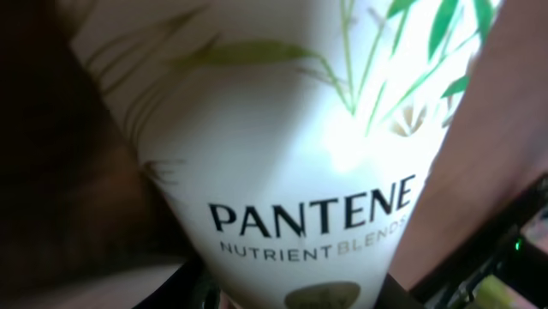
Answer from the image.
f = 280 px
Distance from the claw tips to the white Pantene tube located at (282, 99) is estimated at 0.067 meters.
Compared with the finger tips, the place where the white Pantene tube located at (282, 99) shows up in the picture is higher.
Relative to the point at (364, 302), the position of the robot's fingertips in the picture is higher.
